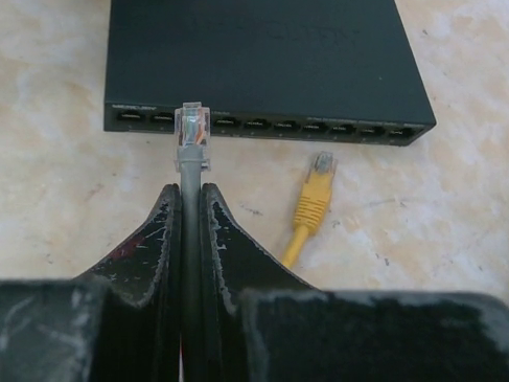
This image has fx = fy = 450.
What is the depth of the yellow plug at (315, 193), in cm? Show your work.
Physical span ≈ 4.9 cm
Edges: (298, 257), (327, 153)
Apparent span = sqrt((327 - 298)^2 + (257 - 153)^2) = 108 px
Depth = focal length * physical span / apparent span = 450 * 4.9 / 108 = 20.4 cm
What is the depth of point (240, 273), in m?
0.08
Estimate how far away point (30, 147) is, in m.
0.20
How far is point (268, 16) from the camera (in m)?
0.23
